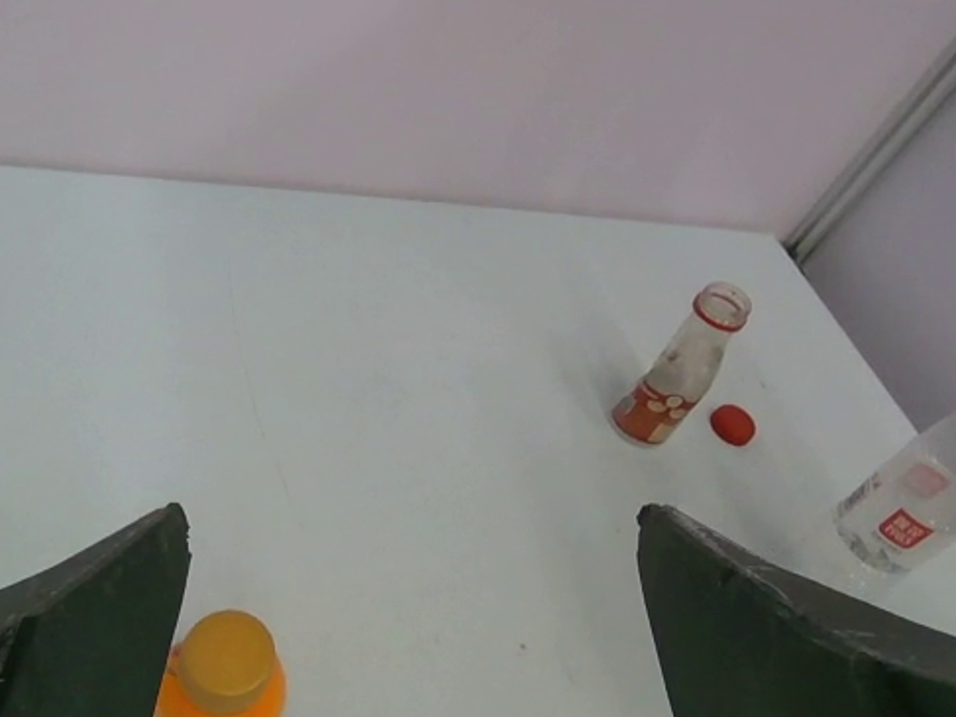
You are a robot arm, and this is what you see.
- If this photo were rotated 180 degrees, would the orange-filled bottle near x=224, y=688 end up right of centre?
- yes
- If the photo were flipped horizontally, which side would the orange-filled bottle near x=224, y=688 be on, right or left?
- right
